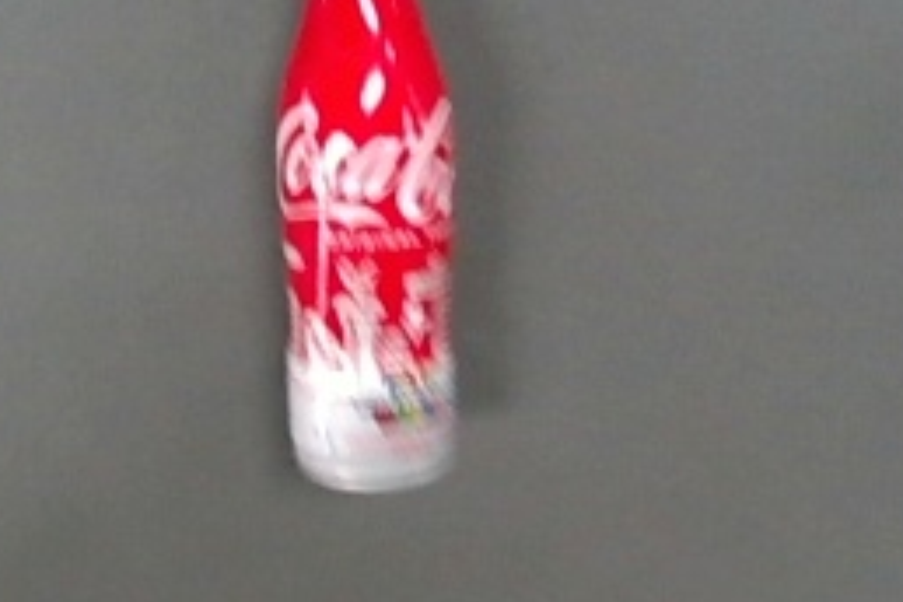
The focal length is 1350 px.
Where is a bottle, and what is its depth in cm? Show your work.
Location: (362, 148)
Edge pixels: (278, 168), (453, 168)
Span in pixels = 453 - 278 = 175 px
True span: about 5.2 cm
Depth = focal length * true span / span in pixels = 1350 * 5.2 / 175 = 40.1 cm
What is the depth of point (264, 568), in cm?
47.5
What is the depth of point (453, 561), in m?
0.480
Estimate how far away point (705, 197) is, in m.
0.442
